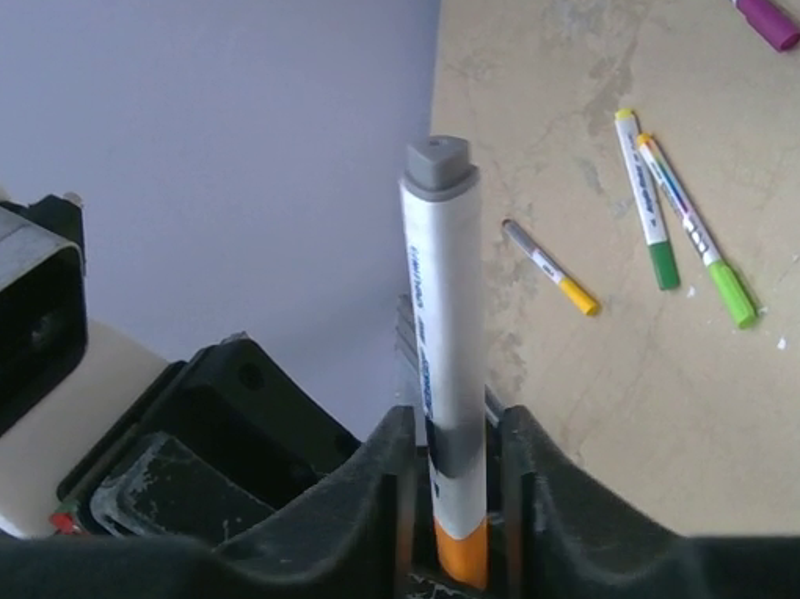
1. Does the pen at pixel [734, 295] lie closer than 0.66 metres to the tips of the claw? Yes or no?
yes
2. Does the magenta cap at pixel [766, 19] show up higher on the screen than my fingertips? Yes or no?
yes
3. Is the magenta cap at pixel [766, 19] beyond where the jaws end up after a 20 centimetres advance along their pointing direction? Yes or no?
yes
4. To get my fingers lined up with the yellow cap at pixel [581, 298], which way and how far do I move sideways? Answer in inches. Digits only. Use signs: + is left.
-3.5
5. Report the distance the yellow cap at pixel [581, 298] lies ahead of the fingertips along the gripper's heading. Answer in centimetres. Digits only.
26.9
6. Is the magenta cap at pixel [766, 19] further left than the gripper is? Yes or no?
no
